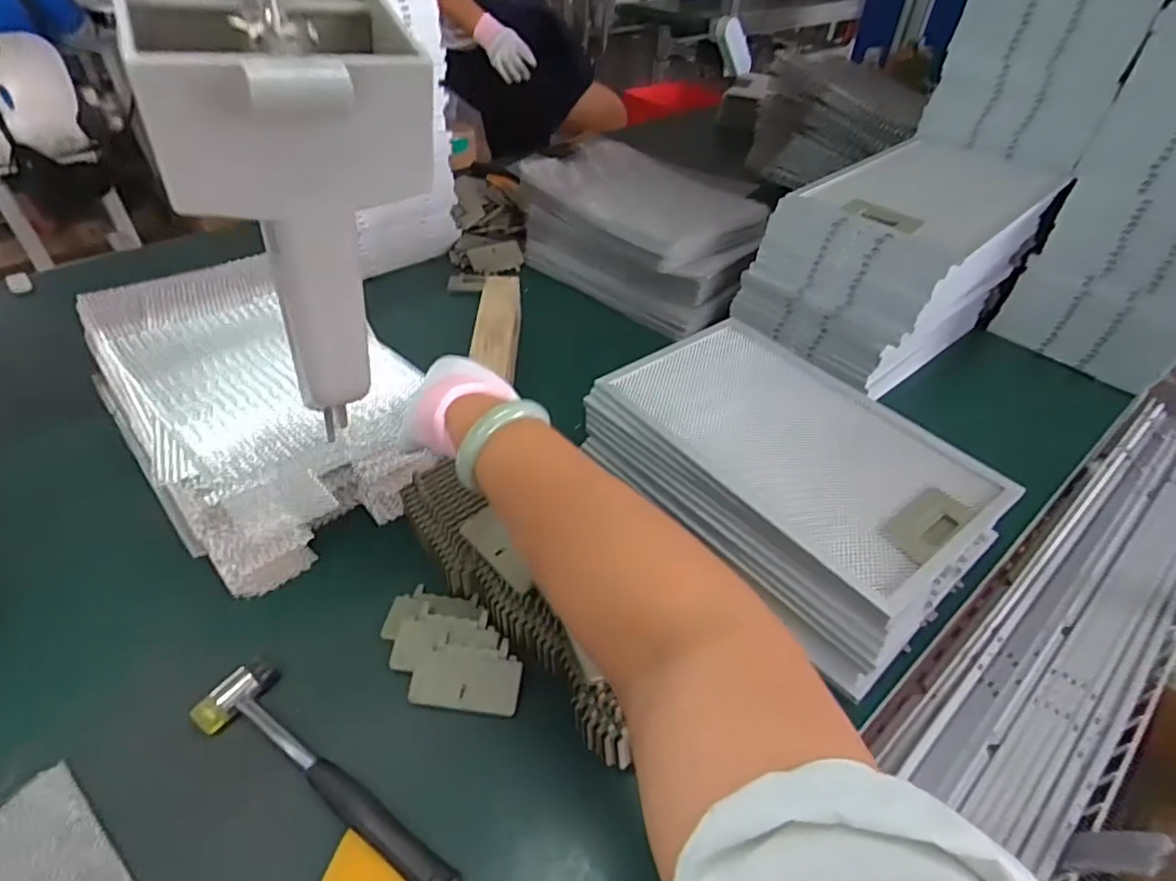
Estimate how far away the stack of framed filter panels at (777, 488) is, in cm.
60.8
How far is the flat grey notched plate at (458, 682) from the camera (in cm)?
50.6
